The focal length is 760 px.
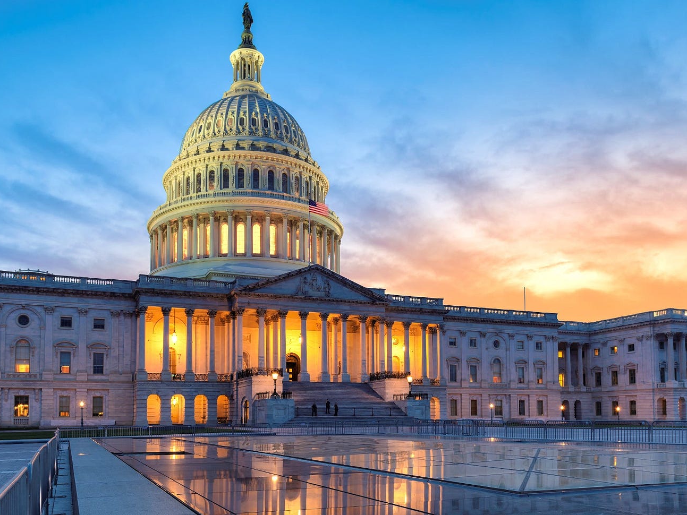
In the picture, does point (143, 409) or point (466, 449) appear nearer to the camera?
point (466, 449)

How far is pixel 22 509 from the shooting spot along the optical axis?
30.0 feet

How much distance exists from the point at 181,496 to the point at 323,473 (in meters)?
4.92

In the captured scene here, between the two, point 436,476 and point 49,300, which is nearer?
point 436,476

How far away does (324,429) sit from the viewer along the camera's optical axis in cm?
5331

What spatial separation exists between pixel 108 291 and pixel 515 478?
227 feet

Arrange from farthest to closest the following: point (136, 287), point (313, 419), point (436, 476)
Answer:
point (136, 287) > point (313, 419) > point (436, 476)

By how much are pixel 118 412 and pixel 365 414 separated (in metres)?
25.6

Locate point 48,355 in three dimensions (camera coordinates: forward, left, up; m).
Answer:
(75.92, 29.09, -9.73)

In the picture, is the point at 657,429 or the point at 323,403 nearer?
the point at 657,429

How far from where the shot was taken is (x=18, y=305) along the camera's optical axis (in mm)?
75217

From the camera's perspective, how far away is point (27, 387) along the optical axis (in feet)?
245

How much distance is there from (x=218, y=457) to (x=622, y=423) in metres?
63.0

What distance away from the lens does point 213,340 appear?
261ft

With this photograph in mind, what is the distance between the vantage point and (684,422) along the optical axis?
246 feet

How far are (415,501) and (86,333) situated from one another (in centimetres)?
7062

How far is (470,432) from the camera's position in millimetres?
44758

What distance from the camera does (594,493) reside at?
13825mm

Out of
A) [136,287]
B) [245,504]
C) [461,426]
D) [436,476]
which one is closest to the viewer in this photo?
[245,504]

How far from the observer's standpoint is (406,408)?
74284 mm

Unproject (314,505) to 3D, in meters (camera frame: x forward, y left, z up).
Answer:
(12.76, 0.48, -4.14)

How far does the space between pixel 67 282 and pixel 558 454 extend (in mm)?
65500

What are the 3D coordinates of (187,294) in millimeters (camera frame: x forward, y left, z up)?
(79524, 16131, -3887)
